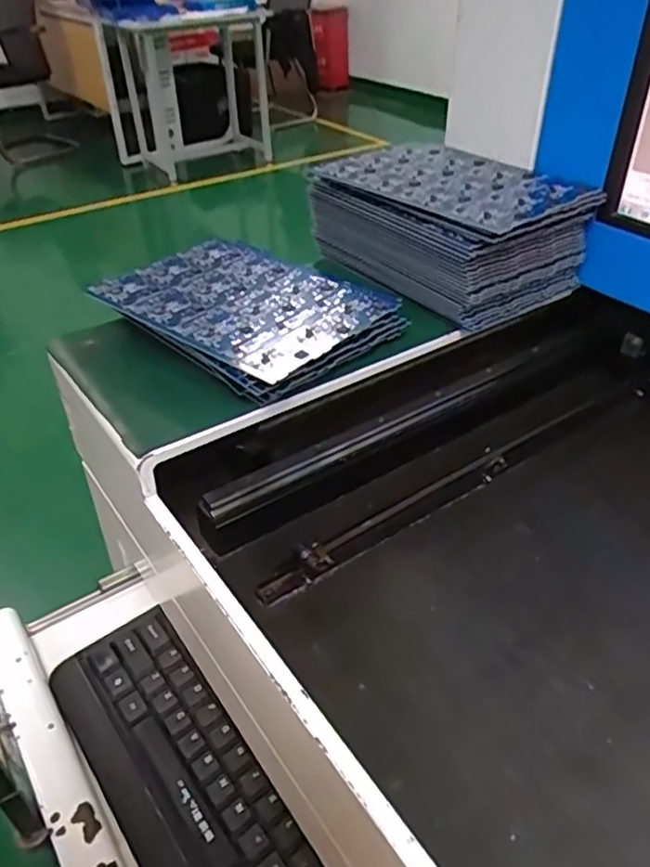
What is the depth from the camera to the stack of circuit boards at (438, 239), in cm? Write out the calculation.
Edges: (307, 196), (580, 271)
Real size across the line of sight ≈ 23.9 cm
Apparent size = √((580 − 307)² + (271 − 196)²) = 283 px
Focal length ≈ 660 px
Depth = focal length × real size ÷ apparent size = 660 × 23.9 ÷ 283 = 55.7 cm
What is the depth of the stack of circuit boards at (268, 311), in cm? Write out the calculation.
Edges: (88, 289), (407, 323)
Real size across the line of sight ≈ 23.4 cm
Apparent size = √((407 − 88)² + (323 − 289)²) = 321 px
Depth = focal length × real size ÷ apparent size = 660 × 23.4 ÷ 321 = 48.1 cm
